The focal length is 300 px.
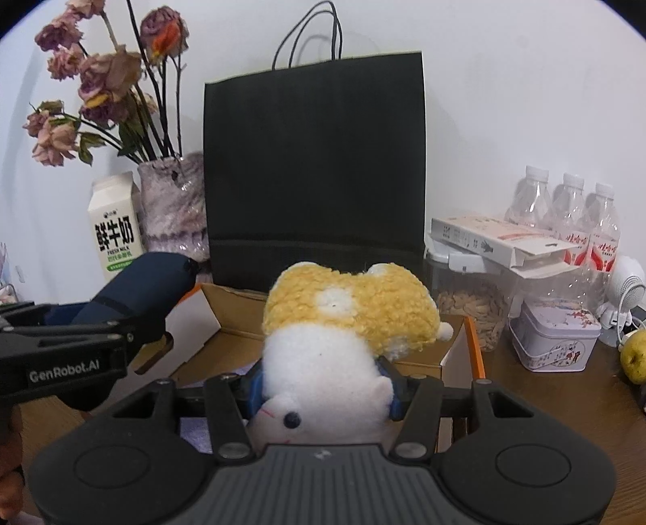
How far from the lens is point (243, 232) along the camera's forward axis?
0.34m

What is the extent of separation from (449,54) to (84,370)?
0.47 m

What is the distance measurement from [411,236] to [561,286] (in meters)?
0.24

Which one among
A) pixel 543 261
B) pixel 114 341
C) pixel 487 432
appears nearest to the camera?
pixel 487 432

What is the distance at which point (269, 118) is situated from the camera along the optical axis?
27.5 centimetres

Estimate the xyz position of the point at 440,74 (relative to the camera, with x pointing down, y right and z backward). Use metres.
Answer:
(-0.280, 0.150, -0.291)

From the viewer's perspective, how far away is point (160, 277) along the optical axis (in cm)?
18.4

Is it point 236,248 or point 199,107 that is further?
point 199,107

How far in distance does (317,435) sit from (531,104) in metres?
0.44

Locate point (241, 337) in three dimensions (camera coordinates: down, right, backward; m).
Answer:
(0.060, -0.107, -0.375)

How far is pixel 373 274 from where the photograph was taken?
5.95 inches

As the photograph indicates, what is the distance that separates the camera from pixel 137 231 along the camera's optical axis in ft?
1.15

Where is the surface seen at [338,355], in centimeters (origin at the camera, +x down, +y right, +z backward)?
(2.4, 0.5, -11.3)

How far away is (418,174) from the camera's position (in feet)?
0.82

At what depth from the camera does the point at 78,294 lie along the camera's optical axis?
70.3cm

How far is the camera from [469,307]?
12.03 inches

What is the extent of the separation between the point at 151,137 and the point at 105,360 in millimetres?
344

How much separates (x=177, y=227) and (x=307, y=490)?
37.0cm

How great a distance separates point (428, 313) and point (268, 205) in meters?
0.23

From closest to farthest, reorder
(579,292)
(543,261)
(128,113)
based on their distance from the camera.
(543,261), (128,113), (579,292)

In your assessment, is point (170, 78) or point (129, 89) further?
point (170, 78)

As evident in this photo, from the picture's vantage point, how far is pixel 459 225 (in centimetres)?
29.4

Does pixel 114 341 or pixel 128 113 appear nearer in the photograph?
pixel 114 341
